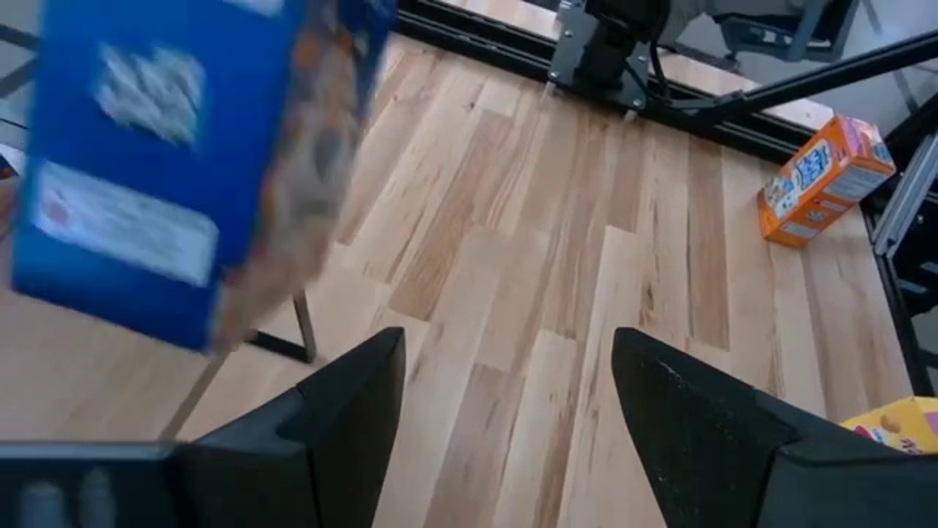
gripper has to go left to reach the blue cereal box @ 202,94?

Yep.

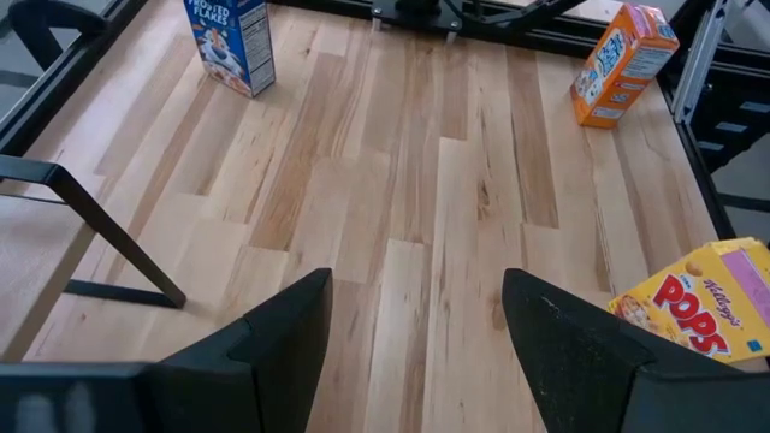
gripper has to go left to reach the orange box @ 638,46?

Nope.

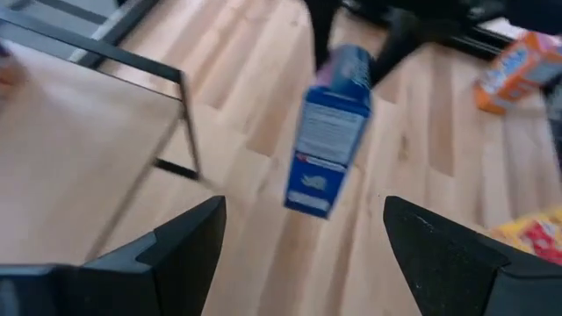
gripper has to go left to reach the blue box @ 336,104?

Nope.

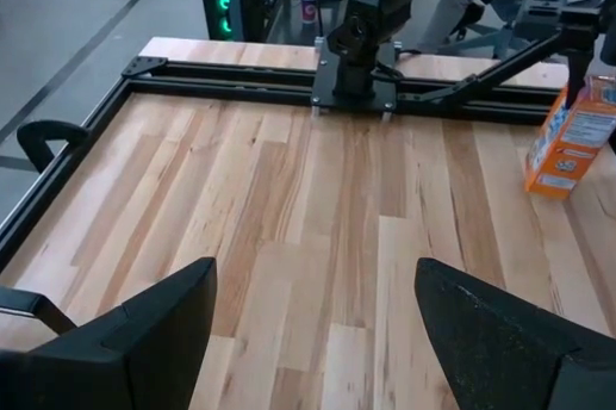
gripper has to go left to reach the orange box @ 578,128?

Nope.

